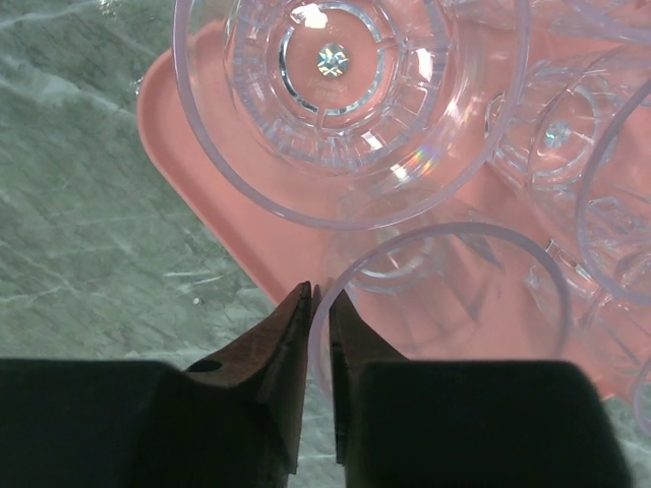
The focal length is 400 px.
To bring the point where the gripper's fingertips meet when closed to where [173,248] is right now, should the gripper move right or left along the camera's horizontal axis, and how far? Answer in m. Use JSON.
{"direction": "left", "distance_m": 0.079}

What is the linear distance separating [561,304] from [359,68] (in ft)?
0.56

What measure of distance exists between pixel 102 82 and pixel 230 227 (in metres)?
0.09

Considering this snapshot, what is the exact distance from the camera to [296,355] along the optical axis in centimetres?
10.9

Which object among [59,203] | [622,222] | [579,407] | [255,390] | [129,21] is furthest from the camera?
[622,222]

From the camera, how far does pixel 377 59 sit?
17.2cm

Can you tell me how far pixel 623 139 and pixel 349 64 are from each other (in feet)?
0.47

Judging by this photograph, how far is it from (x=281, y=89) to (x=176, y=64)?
0.04 m

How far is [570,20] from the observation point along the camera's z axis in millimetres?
171

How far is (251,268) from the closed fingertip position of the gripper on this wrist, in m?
0.07

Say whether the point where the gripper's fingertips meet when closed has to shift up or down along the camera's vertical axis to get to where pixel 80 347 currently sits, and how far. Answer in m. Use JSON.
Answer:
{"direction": "down", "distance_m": 0.044}

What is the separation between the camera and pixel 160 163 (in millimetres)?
182

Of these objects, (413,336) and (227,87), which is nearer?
(227,87)

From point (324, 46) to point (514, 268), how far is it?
14.8cm

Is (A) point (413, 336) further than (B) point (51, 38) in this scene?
Yes

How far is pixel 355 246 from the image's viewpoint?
20.3 centimetres

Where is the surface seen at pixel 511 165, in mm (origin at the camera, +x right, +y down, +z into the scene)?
(88, -38, 198)

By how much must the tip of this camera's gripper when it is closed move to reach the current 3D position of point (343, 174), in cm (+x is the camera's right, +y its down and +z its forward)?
(1.0, -5.1, 4.5)

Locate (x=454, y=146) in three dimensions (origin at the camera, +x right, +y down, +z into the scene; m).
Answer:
(0.057, -0.045, 0.190)

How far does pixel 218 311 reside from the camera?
0.751 ft

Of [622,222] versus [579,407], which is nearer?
[579,407]

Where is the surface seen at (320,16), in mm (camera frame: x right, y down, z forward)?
(-5, -93, 164)

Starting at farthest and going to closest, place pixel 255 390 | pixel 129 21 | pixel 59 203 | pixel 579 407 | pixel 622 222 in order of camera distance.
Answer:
pixel 622 222 → pixel 59 203 → pixel 129 21 → pixel 255 390 → pixel 579 407

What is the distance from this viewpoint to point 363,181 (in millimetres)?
195

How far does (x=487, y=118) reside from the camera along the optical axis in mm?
184

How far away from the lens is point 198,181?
0.19m
